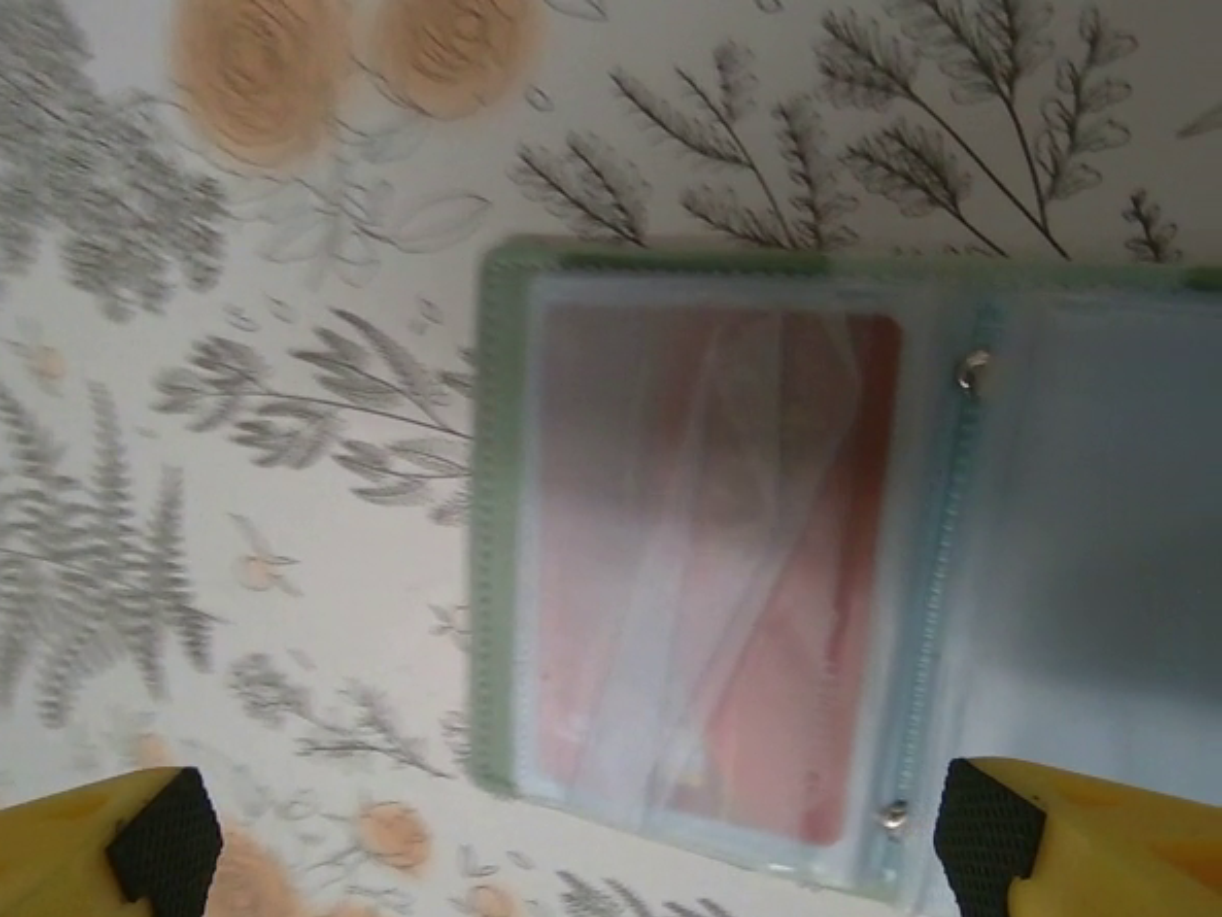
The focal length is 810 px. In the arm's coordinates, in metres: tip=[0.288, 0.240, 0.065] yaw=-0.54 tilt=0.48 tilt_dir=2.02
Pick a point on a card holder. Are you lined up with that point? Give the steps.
Card holder: pixel (771, 474)
Where the gripper would land: (686, 654)
Error right in the image ≈ 0.013 m
Error up in the image ≈ 0.032 m
Image right, in the arm's axes = (cos(yaw), sin(yaw)) = (cos(-0.54), sin(-0.54)) = (0.858, -0.514)
Image up, in the arm's axes = (-sin(yaw), cos(yaw)) = (0.514, 0.858)
Move = error right · image right + error up · image up = 0.013 · (0.858, -0.514) + 0.032 · (0.514, 0.858) = (0.028, 0.021) m
Goal = tip + move = (0.288, 0.240) + (0.028, 0.021) = (0.316, 0.261) m
Length of the move = √(0.028² + 0.021²) = 0.035 m
Lined up (within 0.02 m)? 0.035 ≥ 0.02, so no
